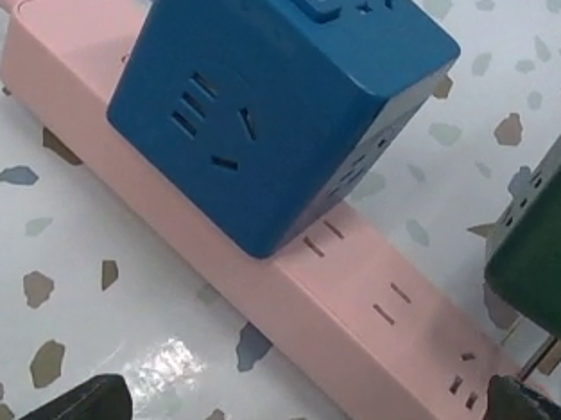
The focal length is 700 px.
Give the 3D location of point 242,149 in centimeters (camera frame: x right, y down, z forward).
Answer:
(-0.9, -1.4, 17.0)

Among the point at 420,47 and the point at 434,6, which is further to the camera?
the point at 434,6

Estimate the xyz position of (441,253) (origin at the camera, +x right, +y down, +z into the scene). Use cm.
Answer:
(6.0, 1.6, 25.5)

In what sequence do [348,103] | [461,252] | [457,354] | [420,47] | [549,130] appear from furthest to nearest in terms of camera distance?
[549,130] > [461,252] > [457,354] > [420,47] > [348,103]

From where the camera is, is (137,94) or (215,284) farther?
(215,284)

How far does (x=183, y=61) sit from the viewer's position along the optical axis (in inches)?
6.66

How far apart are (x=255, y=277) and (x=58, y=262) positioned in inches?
2.44

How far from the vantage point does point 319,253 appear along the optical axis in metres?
0.204

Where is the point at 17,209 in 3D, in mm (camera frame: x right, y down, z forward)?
(-79, 0, 219)

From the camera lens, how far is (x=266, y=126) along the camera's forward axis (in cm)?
16.4

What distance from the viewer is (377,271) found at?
210 millimetres

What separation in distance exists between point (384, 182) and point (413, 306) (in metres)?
0.068

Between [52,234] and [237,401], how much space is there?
0.075 metres

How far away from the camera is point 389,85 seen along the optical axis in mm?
158

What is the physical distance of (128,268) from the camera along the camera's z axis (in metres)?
0.220

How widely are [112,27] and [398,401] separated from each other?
14.2 cm

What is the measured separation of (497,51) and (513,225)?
16.7 centimetres

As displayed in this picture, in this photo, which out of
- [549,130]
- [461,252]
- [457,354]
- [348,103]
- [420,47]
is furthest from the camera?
[549,130]

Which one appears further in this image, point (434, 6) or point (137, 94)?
point (434, 6)

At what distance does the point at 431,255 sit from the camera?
0.831ft

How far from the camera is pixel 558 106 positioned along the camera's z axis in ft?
1.019

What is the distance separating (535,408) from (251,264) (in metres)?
0.099

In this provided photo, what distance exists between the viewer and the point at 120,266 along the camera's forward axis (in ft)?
0.720
